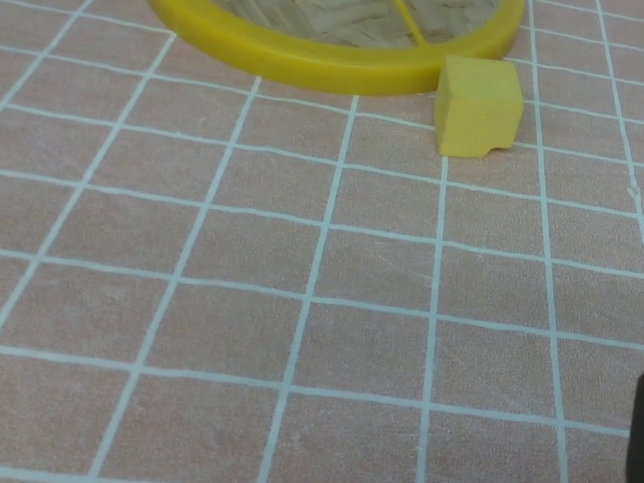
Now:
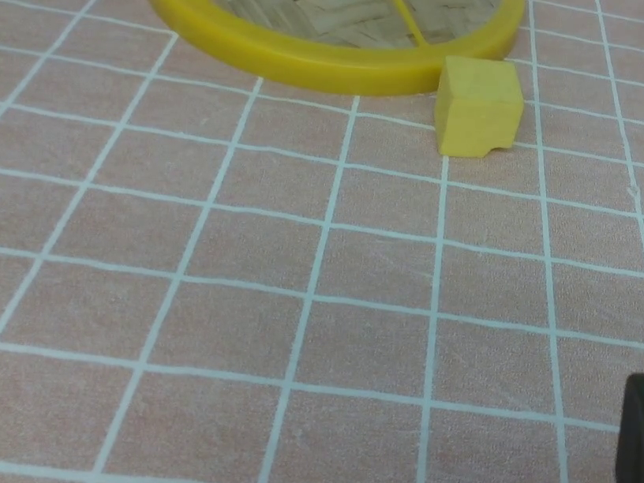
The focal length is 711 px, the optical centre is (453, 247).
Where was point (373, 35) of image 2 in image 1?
[372, 34]
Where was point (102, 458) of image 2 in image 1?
[98, 463]
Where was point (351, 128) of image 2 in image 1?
[350, 128]
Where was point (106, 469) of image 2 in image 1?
[102, 473]
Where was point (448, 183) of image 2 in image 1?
[448, 183]
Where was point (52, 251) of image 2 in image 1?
[48, 252]
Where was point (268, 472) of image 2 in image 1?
[266, 476]
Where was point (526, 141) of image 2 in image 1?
[526, 141]
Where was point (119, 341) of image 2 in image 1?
[116, 343]
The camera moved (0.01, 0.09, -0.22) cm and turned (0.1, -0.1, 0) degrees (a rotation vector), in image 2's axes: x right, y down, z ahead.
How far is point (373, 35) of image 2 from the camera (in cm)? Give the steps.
In image 1: (372, 34)
Lens distortion: small
With the camera's turn undone = (372, 34) rotated by (-0.1, 0.1, 0) degrees = (373, 35)
Parallax in x = 373 − 373 = 0 px, too small to triangulate
Depth by eye ≈ 39.3 cm
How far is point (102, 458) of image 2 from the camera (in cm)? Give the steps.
In image 1: (98, 463)
Lens distortion: small
With the camera's turn undone = (98, 463) rotated by (-0.1, 0.1, 0) degrees = (99, 464)
Parallax in y = 464 − 458 = 6 px, too small to triangulate
Depth by eye ≈ 22.4 cm
